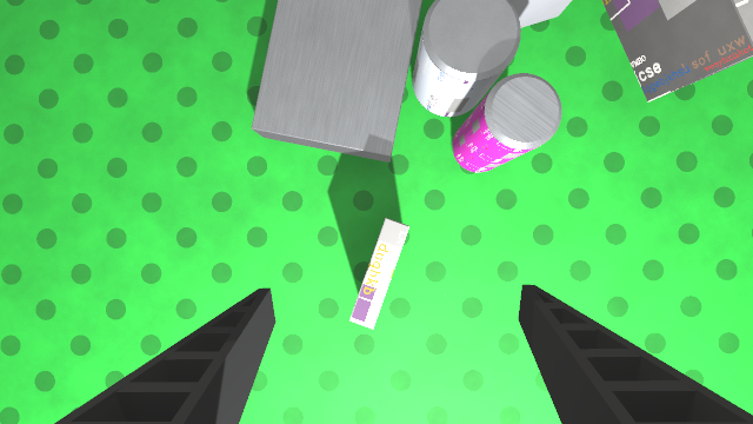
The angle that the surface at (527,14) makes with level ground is 90 deg.
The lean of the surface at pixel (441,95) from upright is 0 deg.
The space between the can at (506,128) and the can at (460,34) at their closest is 10 mm.
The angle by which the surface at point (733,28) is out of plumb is 0 deg.
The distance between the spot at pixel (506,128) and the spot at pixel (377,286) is 145 mm.
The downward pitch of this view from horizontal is 88 deg.
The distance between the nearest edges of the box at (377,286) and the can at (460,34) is 116 mm.
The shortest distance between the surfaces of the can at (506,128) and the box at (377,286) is 84 mm.
